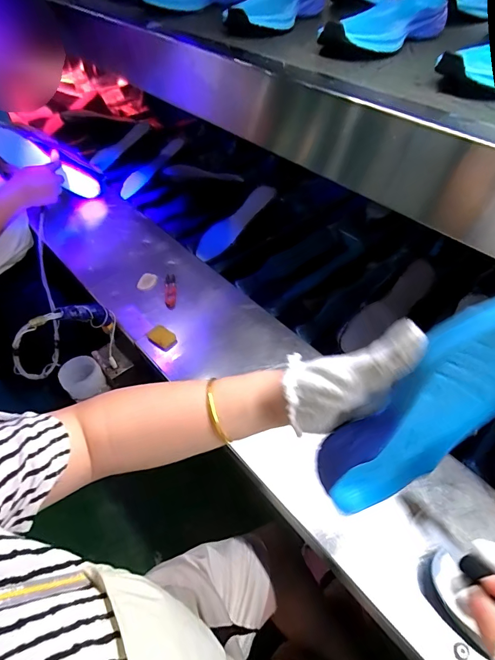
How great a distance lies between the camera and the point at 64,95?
5.515 ft

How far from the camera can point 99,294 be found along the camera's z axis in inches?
31.95

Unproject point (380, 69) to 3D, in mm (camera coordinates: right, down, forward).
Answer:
(173, -341, 473)

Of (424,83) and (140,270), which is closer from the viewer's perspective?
(424,83)

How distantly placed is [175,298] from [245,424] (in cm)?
50.4

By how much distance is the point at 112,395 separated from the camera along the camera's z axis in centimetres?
35.9

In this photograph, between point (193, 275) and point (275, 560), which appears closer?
point (275, 560)

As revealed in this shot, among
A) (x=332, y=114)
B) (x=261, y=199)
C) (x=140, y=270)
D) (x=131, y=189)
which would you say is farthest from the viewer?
(x=131, y=189)

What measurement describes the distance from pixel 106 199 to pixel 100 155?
0.24 metres

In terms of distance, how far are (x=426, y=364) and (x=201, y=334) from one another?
1.678 feet

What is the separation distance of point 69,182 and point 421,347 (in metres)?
1.03

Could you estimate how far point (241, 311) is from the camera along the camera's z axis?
0.76 m

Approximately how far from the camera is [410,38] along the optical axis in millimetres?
550

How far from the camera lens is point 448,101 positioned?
0.40 metres

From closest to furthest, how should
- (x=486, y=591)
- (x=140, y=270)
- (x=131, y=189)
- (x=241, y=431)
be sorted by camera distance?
(x=486, y=591) → (x=241, y=431) → (x=140, y=270) → (x=131, y=189)

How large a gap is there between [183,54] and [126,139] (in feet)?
2.62

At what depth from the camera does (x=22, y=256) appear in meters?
0.96

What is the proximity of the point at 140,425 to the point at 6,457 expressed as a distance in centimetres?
10.3

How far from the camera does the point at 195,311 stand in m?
0.77

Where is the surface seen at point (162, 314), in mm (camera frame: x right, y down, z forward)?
(-173, -31, 764)

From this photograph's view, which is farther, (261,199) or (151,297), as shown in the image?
(261,199)

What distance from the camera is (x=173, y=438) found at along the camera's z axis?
0.34 metres

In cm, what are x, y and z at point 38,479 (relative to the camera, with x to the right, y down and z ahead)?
(-14.5, 10.4, 26.7)
